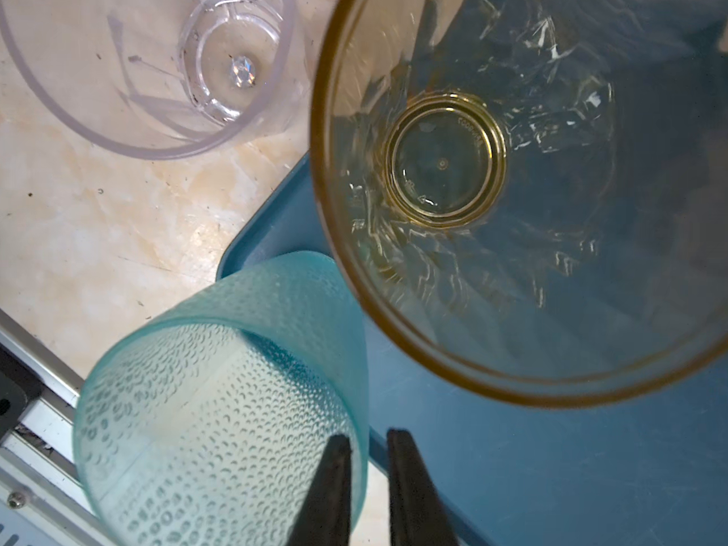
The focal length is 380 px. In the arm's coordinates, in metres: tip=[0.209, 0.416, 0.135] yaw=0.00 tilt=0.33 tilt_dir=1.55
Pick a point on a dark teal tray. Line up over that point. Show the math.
Dark teal tray: pixel (699, 488)
Where the gripper would land: (365, 316)
Offset right in the picture ≈ 0.207 m
Offset up in the picture ≈ -0.104 m
Picture right, in the arm's axes = (cos(yaw), sin(yaw)) = (cos(0.00), sin(0.00)) = (1.000, 0.000)
Picture up, in the arm's axes = (-sin(yaw), cos(yaw)) = (0.000, 1.000)
Move = offset right * picture right + offset up * picture up = 0.207 * (1.000, 0.000) + (-0.104) * (0.000, 1.000) = (0.207, -0.104) m
Target = tip + move = (0.209, 0.416) + (0.207, -0.104) = (0.416, 0.312) m
Distance to move = sqrt(0.207^2 + (-0.104)^2) = 0.232 m
Lined up already (within 0.02 m)? 0.232 >= 0.02, so no
